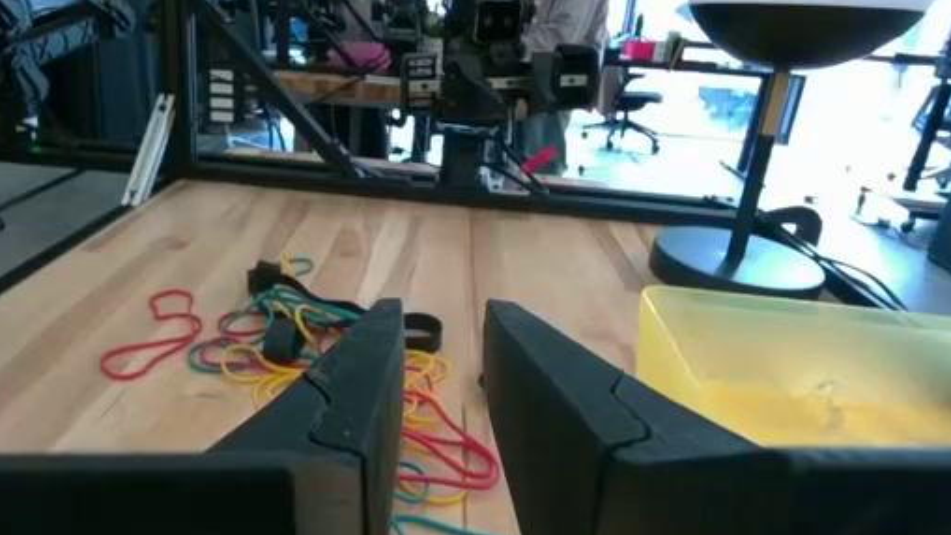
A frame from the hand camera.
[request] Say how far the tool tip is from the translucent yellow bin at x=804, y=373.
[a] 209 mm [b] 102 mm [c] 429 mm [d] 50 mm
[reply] [c]
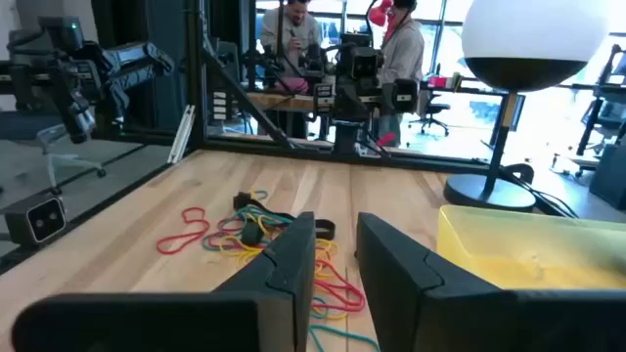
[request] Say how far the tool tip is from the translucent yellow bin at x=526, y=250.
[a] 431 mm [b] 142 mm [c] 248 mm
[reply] [a]
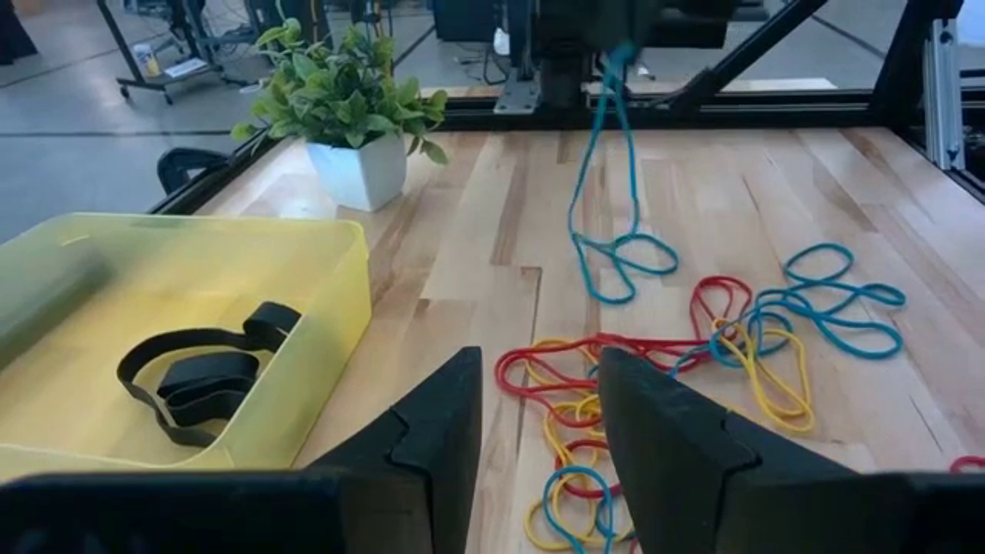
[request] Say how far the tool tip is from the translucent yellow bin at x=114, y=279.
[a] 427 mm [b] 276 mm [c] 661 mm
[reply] [a]
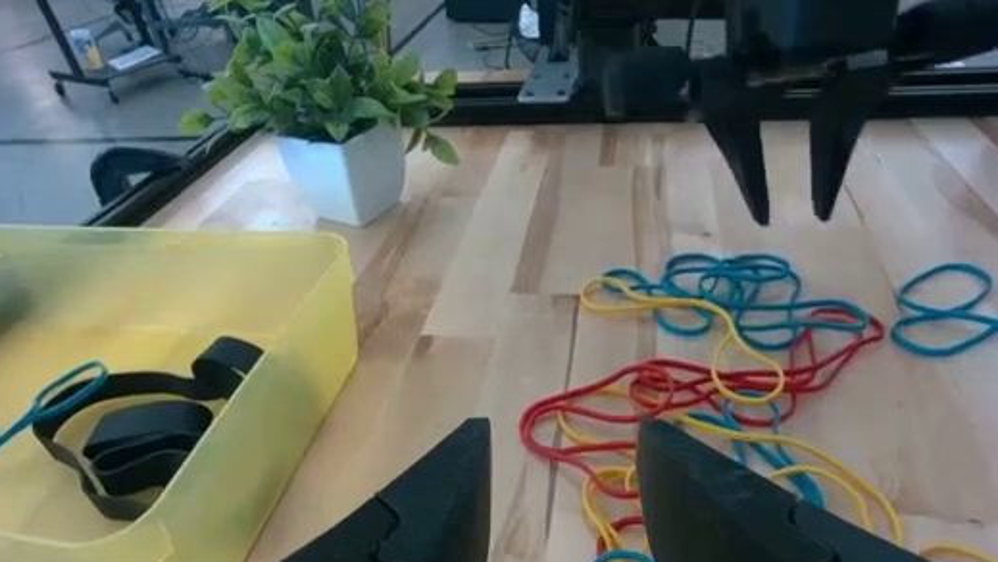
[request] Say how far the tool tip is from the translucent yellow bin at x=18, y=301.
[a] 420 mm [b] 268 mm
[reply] [a]
